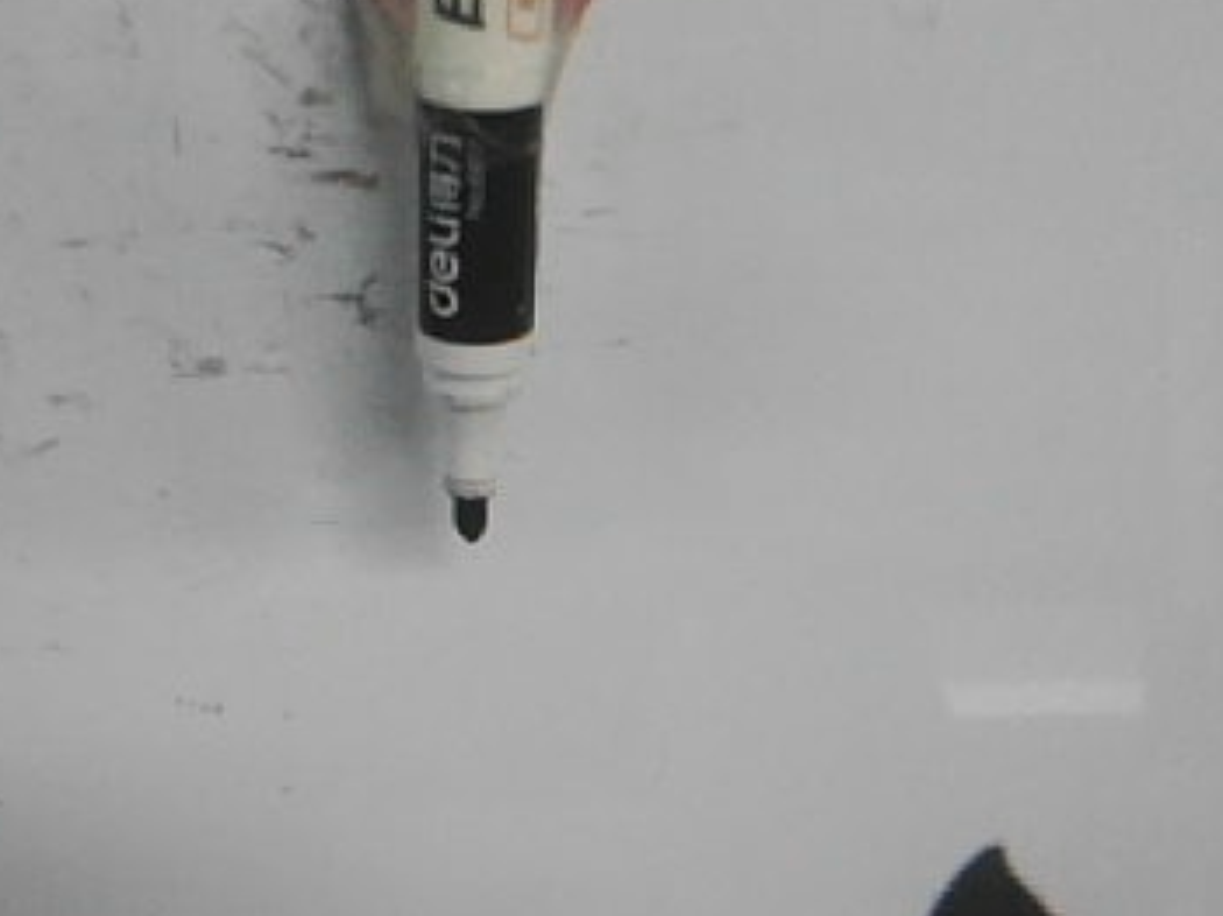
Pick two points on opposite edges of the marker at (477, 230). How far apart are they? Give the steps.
Real size ~ 1.3 cm
Edge pixels: (421, 230), (536, 230)
Apparent size = 536 - 421 = 115 px
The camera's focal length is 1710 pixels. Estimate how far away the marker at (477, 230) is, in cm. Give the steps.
Depth = focal length * real size / apparent size = 1710 * 1.3 / 115 = 19.3 cm
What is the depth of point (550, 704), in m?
0.267
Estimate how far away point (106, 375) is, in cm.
23.6
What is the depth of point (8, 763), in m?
0.273
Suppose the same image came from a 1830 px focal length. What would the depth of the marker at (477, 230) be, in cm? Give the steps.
Depth = focal length * real size / apparent size = 1830 * 1.3 / 115 = 20.7 cm
